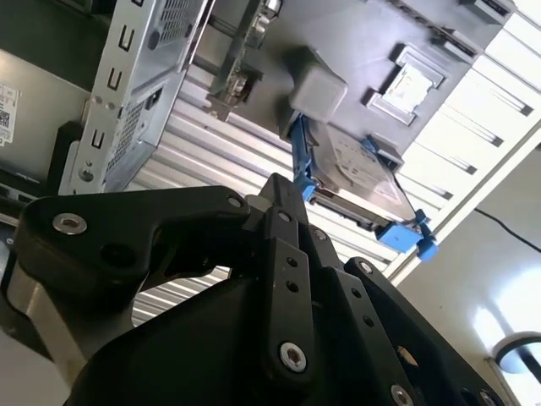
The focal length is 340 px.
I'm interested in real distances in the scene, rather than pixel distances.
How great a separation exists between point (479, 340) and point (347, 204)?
2053mm

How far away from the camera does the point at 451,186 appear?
0.40 metres

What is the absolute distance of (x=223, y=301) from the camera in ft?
0.26

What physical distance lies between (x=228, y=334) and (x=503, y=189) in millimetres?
1522

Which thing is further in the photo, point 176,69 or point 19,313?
point 176,69

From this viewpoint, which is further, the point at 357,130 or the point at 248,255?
the point at 357,130

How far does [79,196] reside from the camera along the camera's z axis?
3.11 inches

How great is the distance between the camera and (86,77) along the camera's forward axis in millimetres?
204

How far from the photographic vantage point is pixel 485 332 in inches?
69.55

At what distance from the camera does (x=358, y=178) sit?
10.43 inches

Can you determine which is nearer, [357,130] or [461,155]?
[357,130]

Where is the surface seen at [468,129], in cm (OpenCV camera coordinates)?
(21.9, -8.0, 36.4)

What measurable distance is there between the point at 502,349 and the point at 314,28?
7.236ft

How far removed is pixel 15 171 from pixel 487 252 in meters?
1.71

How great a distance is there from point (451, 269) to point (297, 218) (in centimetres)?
165.9

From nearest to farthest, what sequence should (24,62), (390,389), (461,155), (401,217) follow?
(390,389) → (24,62) → (401,217) → (461,155)

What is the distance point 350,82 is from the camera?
0.33 m

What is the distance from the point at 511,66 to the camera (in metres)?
0.33

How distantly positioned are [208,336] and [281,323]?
0.01 m

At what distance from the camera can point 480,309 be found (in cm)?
167.3

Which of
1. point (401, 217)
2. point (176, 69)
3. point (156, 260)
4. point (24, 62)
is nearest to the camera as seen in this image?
point (156, 260)

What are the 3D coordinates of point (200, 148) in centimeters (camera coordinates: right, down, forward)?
(-7.8, -6.1, 37.6)

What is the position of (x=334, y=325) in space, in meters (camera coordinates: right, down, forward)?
(0.016, 0.031, 0.083)
